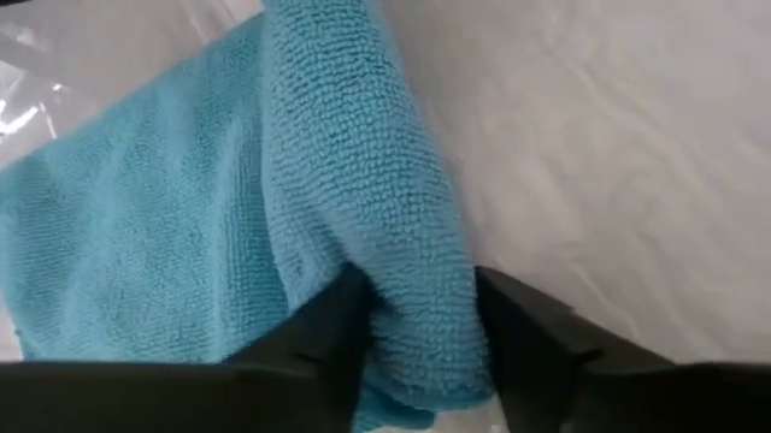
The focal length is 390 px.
<question>how much do we translate the arm in the plane perpendicular to the gripper's axis to target the towel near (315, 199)
Use centimetres.</question>
<answer>left: 2.9; up: 2.6</answer>
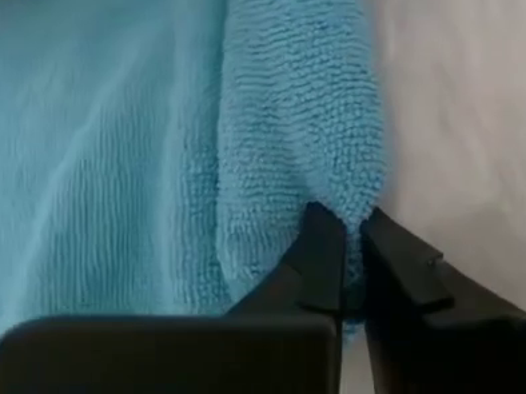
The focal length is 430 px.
<question>how much do we translate the arm in the plane perpendicular to the gripper's axis to target the towel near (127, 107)
Use centimetres.</question>
<answer>left: 6.5; up: 2.5</answer>
